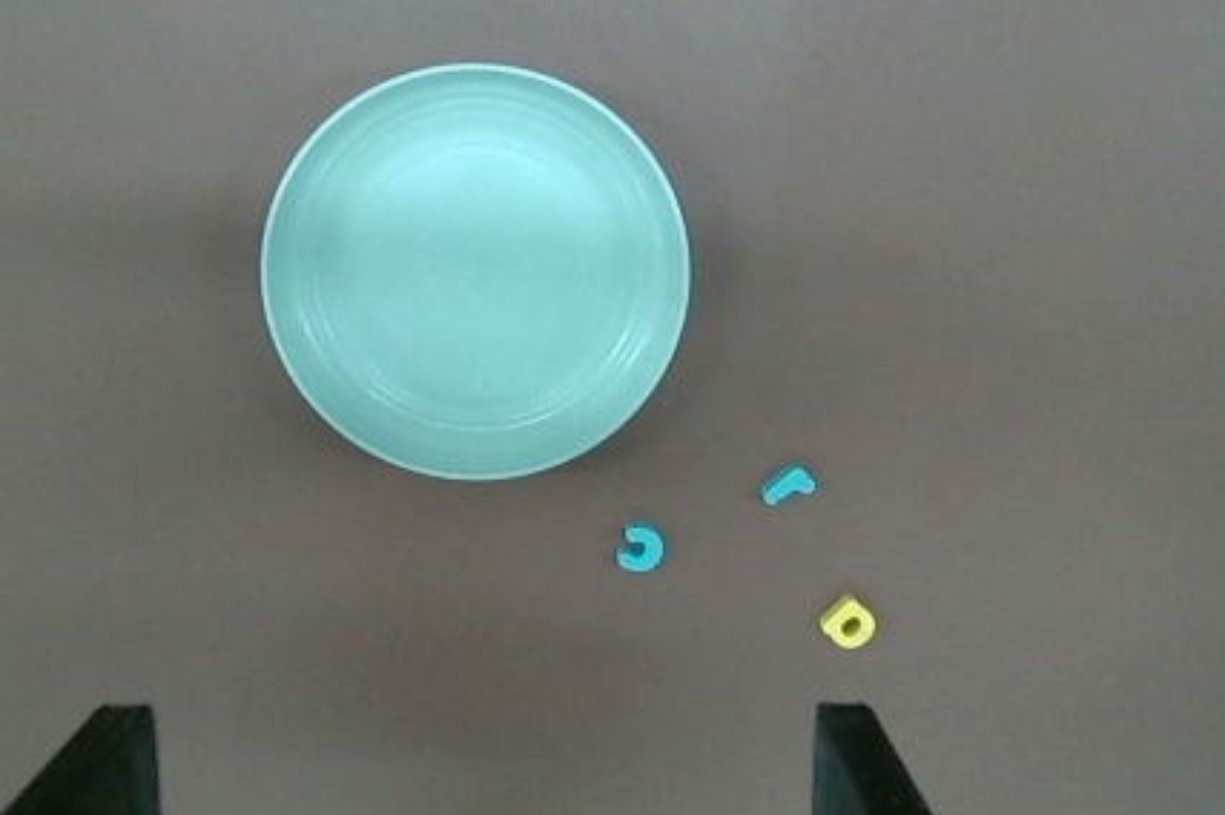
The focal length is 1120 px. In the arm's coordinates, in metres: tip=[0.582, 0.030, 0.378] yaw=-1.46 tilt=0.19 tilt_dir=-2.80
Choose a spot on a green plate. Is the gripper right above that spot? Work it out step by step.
Green plate: pixel (477, 253)
Going straight down, the gripper lands at: (502, 226)
Gap right in the picture: about -0.011 m
Gap up in the picture: about -0.013 m
Picture right, in the arm's axes = (cos(yaw), sin(yaw)) = (cos(-1.46), sin(-1.46)) = (0.111, -0.994)
Picture up, in the arm's axes = (-sin(yaw), cos(yaw)) = (0.994, 0.111)
Move = gap right * picture right + gap up * picture up = -0.011 * (0.111, -0.994) + (-0.013) * (0.994, 0.111) = (-0.014, 0.009) m
Target = tip + move = (0.582, 0.030) + (-0.014, 0.009) = (0.568, 0.039) m
Distance to move = sqrt((-0.014)^2 + 0.009^2) = 0.017 m
Lined up (within 0.02 m)? 0.017 < 0.02, so yes
